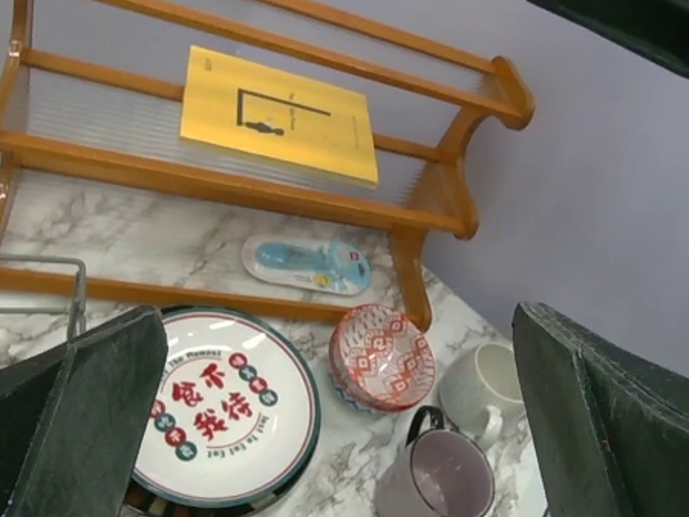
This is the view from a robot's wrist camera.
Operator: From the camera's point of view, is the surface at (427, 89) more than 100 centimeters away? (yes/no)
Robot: No.
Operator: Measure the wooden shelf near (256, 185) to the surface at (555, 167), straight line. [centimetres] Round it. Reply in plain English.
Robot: Between the wooden shelf near (256, 185) and the surface at (555, 167), the distance is 38 centimeters.
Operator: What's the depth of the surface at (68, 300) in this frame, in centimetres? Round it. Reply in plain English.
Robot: The range from the camera to the surface at (68, 300) is 61 centimeters.
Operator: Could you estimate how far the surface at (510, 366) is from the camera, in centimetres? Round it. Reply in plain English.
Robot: From where the picture was taken, the surface at (510, 366) is about 67 centimeters away.
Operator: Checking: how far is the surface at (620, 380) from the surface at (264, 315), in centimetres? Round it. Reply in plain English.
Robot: The estimated distance from the surface at (264, 315) to the surface at (620, 380) is 62 centimeters.
